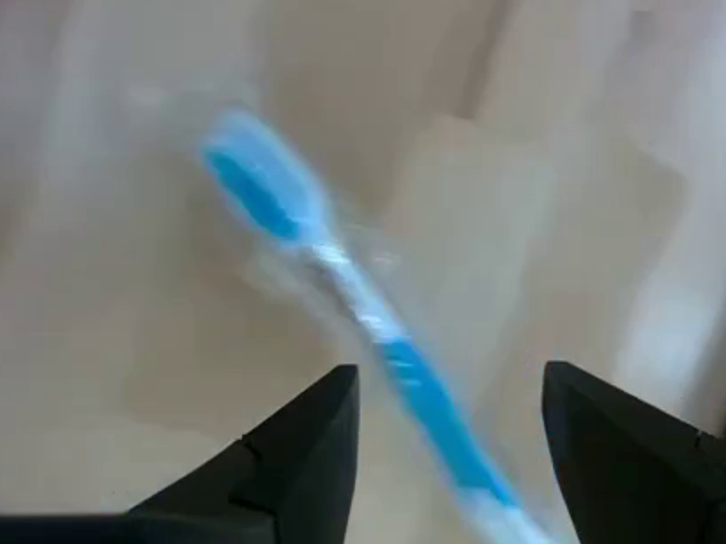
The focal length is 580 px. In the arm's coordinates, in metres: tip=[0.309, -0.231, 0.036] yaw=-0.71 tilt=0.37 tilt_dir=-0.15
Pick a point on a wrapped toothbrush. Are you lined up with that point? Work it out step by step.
Wrapped toothbrush: pixel (359, 318)
Spot straight below the gripper: (394, 336)
Gap right in the picture ≈ -0.009 m
Gap up in the picture ≈ 0.006 m
Picture right, in the arm's axes = (cos(yaw), sin(yaw)) = (cos(-0.71), sin(-0.71)) = (0.758, -0.652)
Picture up, in the arm's axes = (-sin(yaw), cos(yaw)) = (0.652, 0.758)
Move = gap right × picture right + gap up × picture up = -0.009 × (0.758, -0.652) + 0.006 × (0.652, 0.758) = (-0.003, 0.010) m
New position = tip + move = (0.309, -0.231) + (-0.003, 0.010) = (0.306, -0.221) m
Length of the move = √((-0.003)² + 0.010²) = 0.010 m
Lined up (within 0.02 m)? 0.010 < 0.02, so yes
